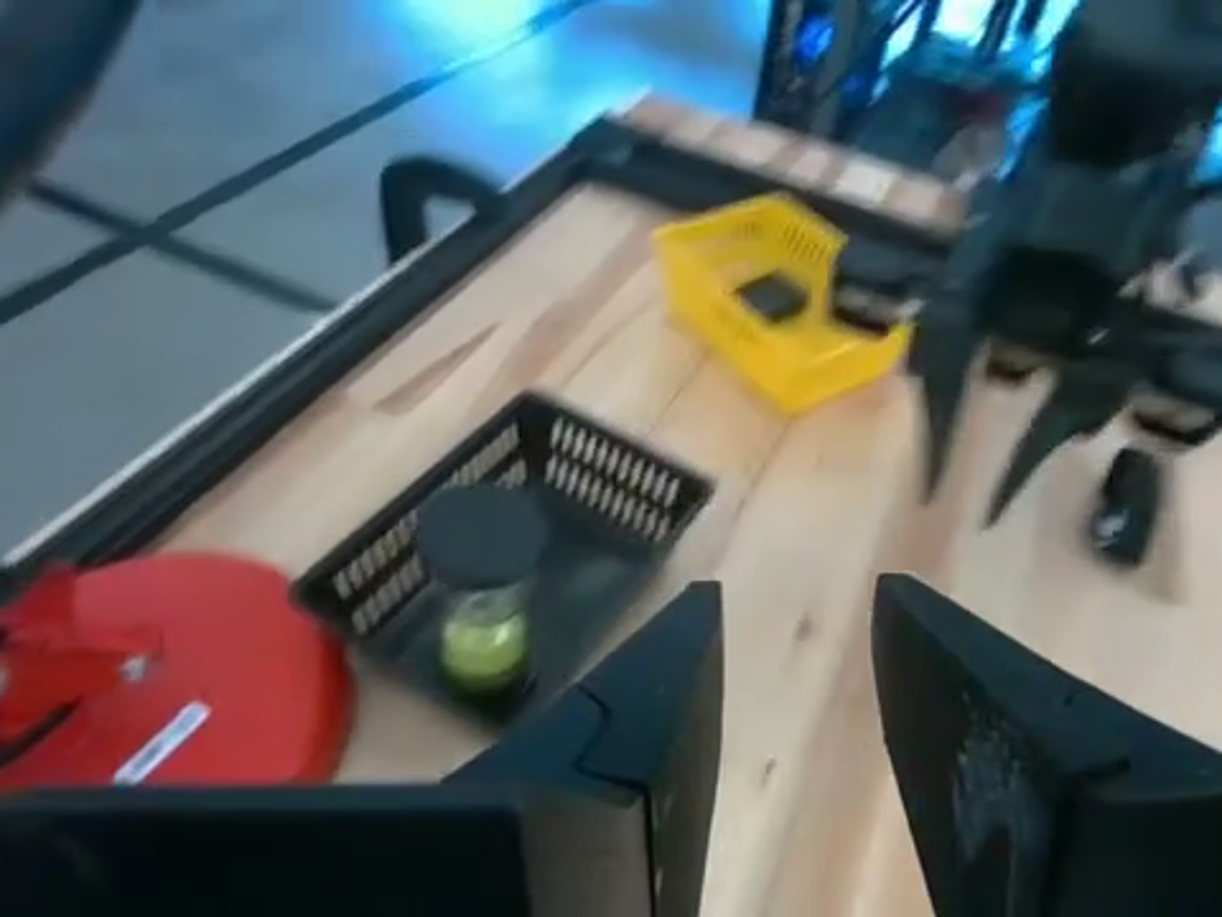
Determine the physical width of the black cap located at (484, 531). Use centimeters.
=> Maybe 4.5 centimeters.
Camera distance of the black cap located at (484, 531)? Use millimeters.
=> 296 millimeters, roughly.
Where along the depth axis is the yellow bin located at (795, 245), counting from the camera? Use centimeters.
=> Around 60.0 centimeters.
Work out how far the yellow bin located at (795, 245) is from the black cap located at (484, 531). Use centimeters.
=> Roughly 38.0 centimeters in a straight line.
